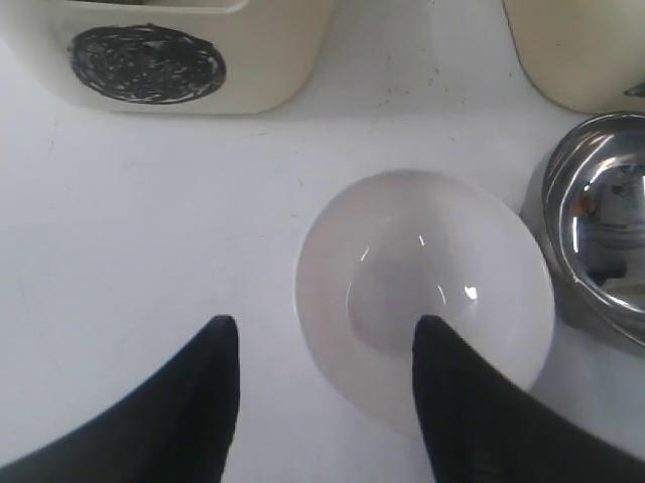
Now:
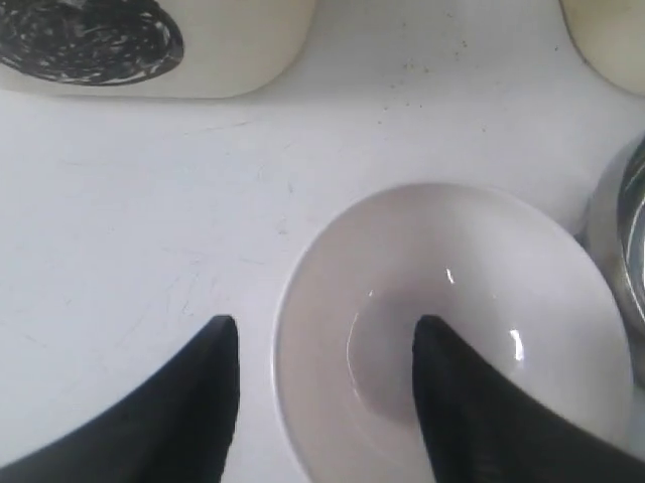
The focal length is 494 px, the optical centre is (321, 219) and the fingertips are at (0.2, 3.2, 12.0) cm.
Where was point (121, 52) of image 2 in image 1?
[179, 79]
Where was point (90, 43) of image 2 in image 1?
[158, 72]
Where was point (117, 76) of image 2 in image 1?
[172, 97]
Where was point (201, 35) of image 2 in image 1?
[239, 66]
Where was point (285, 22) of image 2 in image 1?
[300, 55]
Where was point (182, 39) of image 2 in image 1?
[226, 69]
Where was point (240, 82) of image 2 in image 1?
[263, 100]
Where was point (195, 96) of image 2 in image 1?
[228, 112]
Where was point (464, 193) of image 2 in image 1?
[435, 179]
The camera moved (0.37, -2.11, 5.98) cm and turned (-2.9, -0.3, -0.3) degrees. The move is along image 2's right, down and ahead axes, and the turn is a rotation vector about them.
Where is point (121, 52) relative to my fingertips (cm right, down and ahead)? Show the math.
In image 1: (179, 79)
Lens distortion: small
With the camera's turn undone = (179, 79) rotated by (2.9, 0.3, 0.3) degrees = (180, 51)
Disparity in x = 180 − 121 = 59 px
Pixels from centre = 180 − 321 = -141 px
Depth = (focal length × move right − pixels from centre × move ahead) / disparity = (494 × 0.37 − (-141) × 5.98) / 59 = (182.78 − (-843.18)) / 59 = 1025.96 / 59 = 17.4 cm
Right of the camera = (x − centre x) × depth / focal length = (121 − 321) × 17.4 / 494 = -7.0 cm
Down from the camera = (y − centre y) × depth / focal length = (52 − 219) × 17.4 / 494 = -5.9 cm
From the fingertips = (right, down, depth) − fingertips = (-7.0, -5.9, 17.4) − (0.2, 3.2, 12.0) = (-7.2, -9.1, 5.4) cm
Between the fingers? no
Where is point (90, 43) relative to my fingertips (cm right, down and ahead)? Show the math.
In image 1: (158, 72)
Lens distortion: small
With the camera's turn undone = (158, 72) rotated by (2.9, 0.3, 0.3) degrees = (159, 44)
Disparity in x = 159 − 90 = 69 px
Pixels from centre = 159 − 321 = -162 px
Depth = (focal length × move right − pixels from centre × move ahead) / disparity = (494 × 0.37 − (-162) × 5.98) / 69 = (182.78 − (-968.76)) / 69 = 1151.54 / 69 = 16.7 cm
Right of the camera = (x − centre x) × depth / focal length = (90 − 321) × 16.7 / 494 = -7.8 cm
Down from the camera = (y − centre y) × depth / focal length = (43 − 219) × 16.7 / 494 = -5.9 cm
From the fingertips = (right, down, depth) − fingertips = (-7.8, -5.9, 16.7) − (0.2, 3.2, 12.0) = (-8.0, -9.1, 4.7) cm
Between the fingers? no
